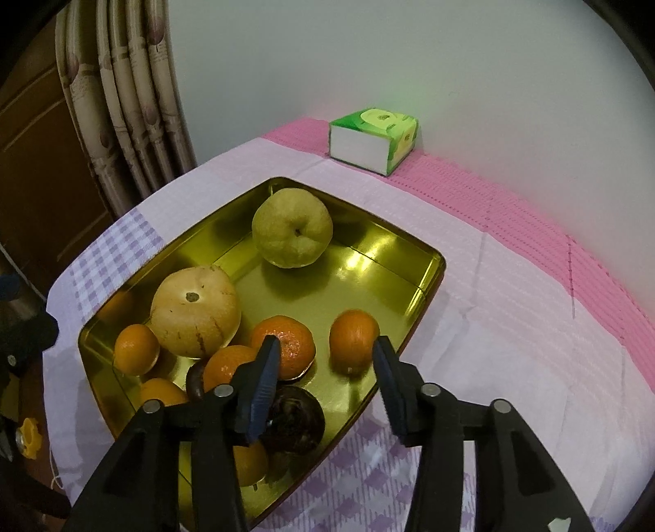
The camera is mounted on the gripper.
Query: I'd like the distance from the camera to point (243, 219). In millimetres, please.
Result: 221 millimetres
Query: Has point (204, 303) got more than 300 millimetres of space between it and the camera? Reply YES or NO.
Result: NO
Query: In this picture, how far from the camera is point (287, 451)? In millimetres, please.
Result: 116 millimetres
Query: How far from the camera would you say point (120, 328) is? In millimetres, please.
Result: 152 millimetres
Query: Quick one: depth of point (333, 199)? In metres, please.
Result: 0.202 metres
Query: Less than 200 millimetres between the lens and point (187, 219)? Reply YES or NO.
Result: NO
